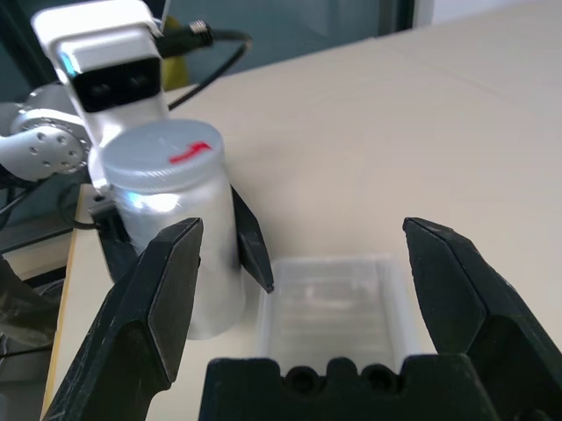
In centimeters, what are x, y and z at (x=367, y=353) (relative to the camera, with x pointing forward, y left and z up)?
(24.6, -6.8, -10.3)

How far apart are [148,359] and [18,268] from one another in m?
1.289

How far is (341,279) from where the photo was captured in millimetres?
301

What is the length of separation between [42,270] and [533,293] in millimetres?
1242

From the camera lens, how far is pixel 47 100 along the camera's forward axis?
0.720ft

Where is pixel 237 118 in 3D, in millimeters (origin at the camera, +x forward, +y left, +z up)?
(598, 61, 158)

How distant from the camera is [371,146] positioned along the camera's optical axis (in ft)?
1.526

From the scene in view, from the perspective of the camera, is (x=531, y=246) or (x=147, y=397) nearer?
(x=147, y=397)

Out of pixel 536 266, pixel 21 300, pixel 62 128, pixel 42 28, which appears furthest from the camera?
pixel 21 300

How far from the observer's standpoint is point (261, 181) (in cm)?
43.8

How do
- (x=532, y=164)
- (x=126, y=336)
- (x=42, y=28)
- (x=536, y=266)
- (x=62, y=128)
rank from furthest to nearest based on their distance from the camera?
(x=532, y=164)
(x=536, y=266)
(x=62, y=128)
(x=42, y=28)
(x=126, y=336)

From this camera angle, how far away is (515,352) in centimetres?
7.1

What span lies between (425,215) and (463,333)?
28.7 cm

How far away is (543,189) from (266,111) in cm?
41.4

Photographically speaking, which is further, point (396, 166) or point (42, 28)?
point (396, 166)

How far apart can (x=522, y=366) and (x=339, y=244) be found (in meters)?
0.266

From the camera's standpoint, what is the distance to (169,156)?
138 mm

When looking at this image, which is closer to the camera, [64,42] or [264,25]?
[64,42]

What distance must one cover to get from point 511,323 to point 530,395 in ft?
0.044

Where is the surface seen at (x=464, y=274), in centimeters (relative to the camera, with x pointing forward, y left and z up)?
(8.6, -4.8, -1.6)

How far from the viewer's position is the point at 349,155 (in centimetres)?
45.6

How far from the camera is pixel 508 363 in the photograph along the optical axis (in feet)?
0.237

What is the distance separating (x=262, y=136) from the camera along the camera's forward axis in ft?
1.750
